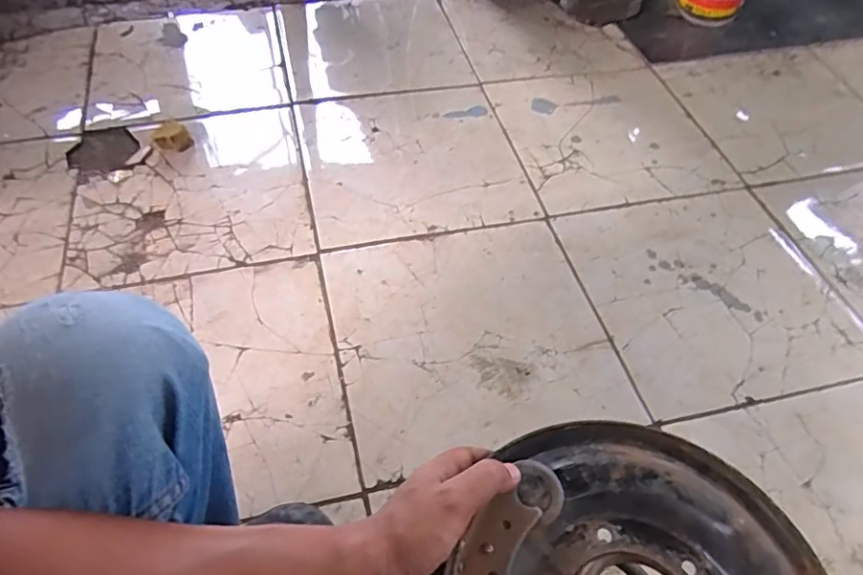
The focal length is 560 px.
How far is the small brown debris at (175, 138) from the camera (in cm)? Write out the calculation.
Edge pixels: (151, 139), (193, 139)
Actual size ~ 8.0 cm
Apparent size = 193 - 151 = 42 px
Distance = focal length * actual size / apparent size = 560 * 8.0 / 42 = 106.7 cm
